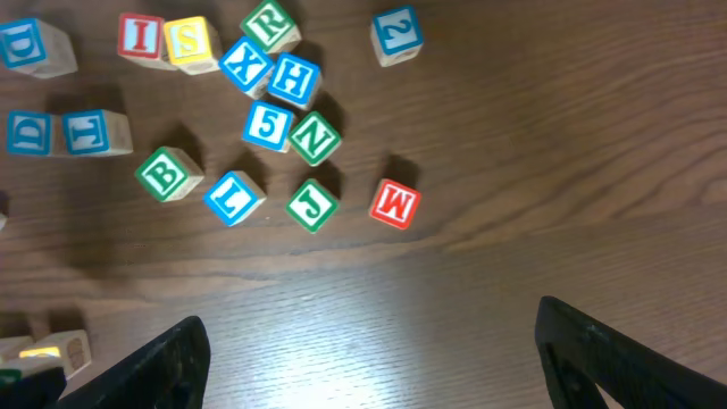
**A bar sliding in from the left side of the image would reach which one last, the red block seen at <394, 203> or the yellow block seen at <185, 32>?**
the red block

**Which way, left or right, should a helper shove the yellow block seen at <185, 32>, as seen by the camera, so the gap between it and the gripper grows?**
left

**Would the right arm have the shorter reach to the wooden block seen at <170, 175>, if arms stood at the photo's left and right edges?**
no

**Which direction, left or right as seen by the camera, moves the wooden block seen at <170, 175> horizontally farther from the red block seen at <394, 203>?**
left

